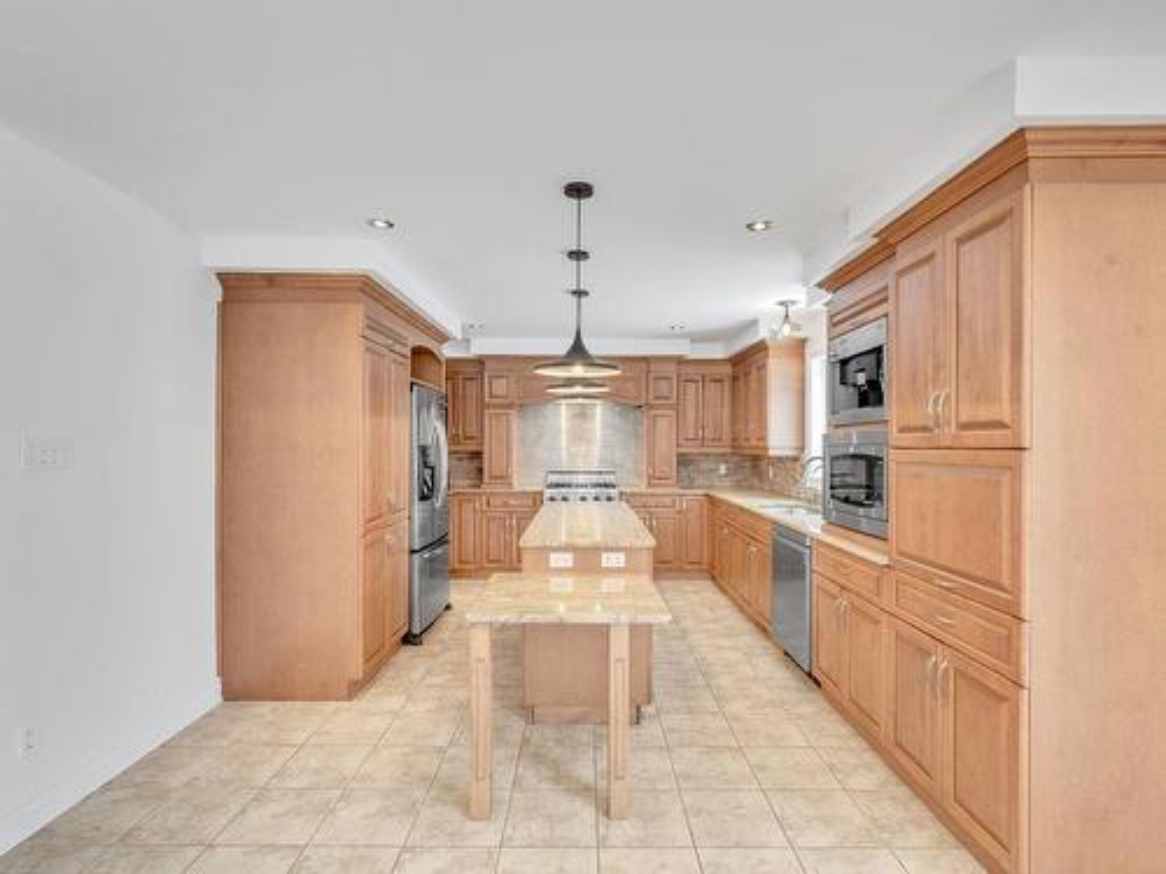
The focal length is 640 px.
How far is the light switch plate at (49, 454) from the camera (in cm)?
240.4
